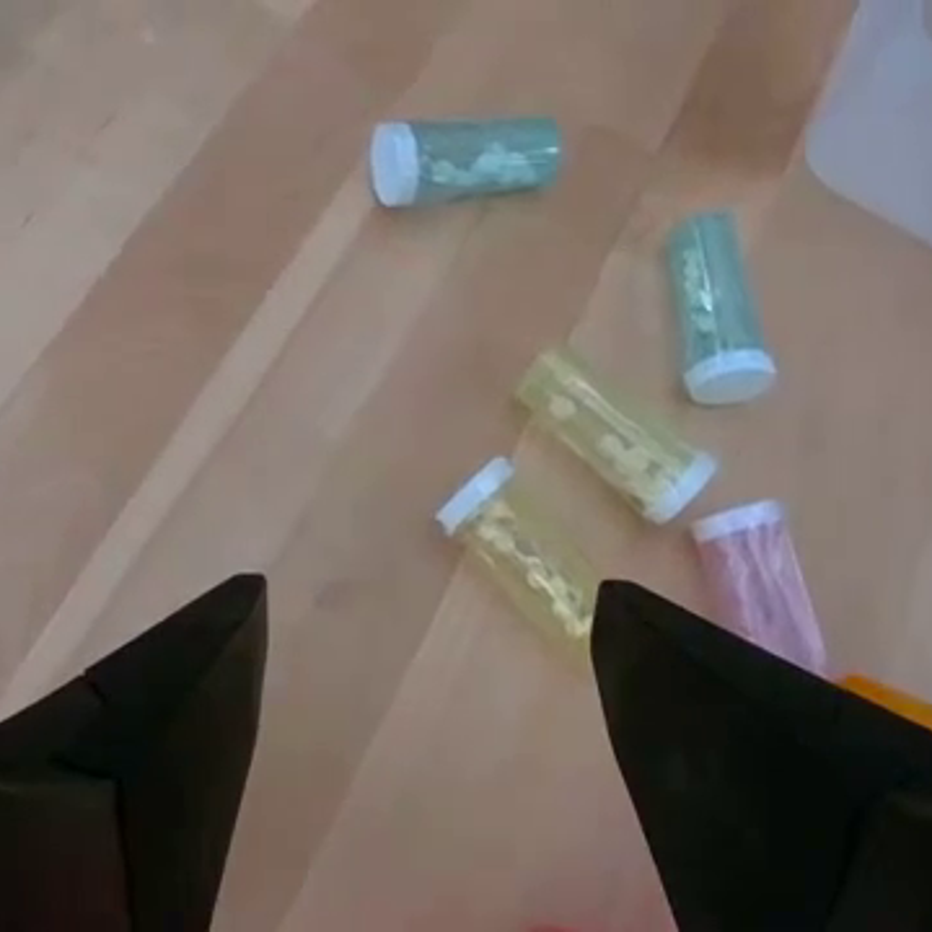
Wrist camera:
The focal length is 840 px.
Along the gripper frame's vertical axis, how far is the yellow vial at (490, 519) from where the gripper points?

The gripper should go 0.04 meters down.

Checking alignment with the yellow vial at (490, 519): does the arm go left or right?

Hmm, right.

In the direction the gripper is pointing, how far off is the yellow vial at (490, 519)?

Still 0.12 meters.

